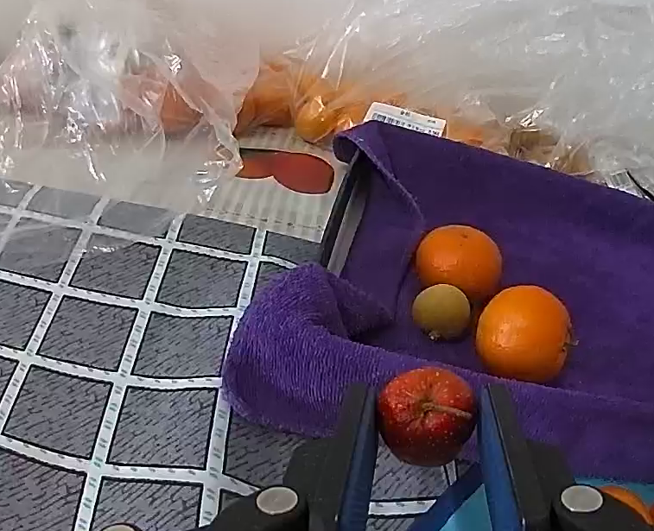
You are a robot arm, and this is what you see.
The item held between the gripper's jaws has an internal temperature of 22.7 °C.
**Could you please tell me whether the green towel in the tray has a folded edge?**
The towel is purple, not green, and its edge is folded.

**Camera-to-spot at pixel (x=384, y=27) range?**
37.8 cm.

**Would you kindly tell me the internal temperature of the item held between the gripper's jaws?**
Its internal temperature is 22.7 °C.

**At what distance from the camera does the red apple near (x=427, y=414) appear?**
10.7 cm.

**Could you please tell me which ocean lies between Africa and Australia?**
The Indian Ocean lies between Africa and Australia.

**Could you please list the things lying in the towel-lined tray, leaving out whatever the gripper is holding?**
Two oranges and a small green-brown fruit

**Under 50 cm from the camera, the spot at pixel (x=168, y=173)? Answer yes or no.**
Yes.

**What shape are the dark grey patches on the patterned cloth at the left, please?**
Roughly square

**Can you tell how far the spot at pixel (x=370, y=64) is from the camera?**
38.0 cm.

